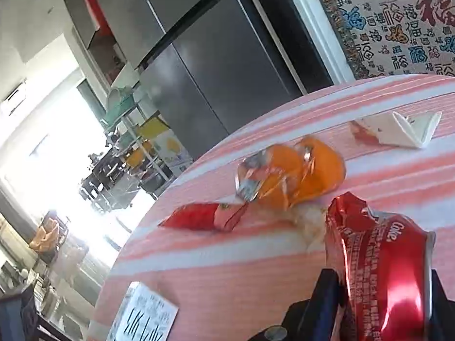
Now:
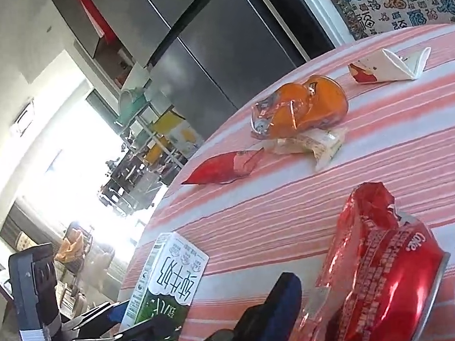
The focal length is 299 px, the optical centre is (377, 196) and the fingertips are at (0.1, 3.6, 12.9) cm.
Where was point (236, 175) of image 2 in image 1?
[216, 229]
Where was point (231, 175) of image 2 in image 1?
[211, 227]
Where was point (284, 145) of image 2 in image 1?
[271, 212]
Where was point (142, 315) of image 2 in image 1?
out of view
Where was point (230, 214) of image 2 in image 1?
[206, 273]
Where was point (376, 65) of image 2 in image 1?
[381, 127]
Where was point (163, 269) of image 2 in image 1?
[129, 320]
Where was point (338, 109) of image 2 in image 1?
[334, 182]
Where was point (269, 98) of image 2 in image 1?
[258, 156]
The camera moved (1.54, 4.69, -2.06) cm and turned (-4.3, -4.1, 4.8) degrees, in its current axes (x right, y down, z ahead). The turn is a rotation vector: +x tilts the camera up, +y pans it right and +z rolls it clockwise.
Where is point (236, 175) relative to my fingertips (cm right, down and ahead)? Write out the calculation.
Match in image 1: (216, 229)
Lens distortion: too large to triangulate
Depth ≈ 29.1 cm
Right of the camera ≈ -14.9 cm
Down from the camera ≈ -2.2 cm
Offset = (right, down, depth) − fingertips = (-14.9, -2.2, 29.1) − (0.1, 3.6, 12.9) = (-15.0, -5.8, 16.2) cm
If I closed now, would that point be between the fingertips? no
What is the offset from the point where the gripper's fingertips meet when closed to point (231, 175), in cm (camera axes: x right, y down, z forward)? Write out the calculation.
Match in image 1: (211, 227)
Lens distortion: too large to triangulate
Depth ≈ 29.3 cm
Right of the camera ≈ -15.6 cm
Down from the camera ≈ -2.3 cm
Offset = (right, down, depth) − fingertips = (-15.6, -2.3, 29.3) − (0.1, 3.6, 12.9) = (-15.7, -5.9, 16.4) cm
If I closed now, would that point be between the fingertips? no
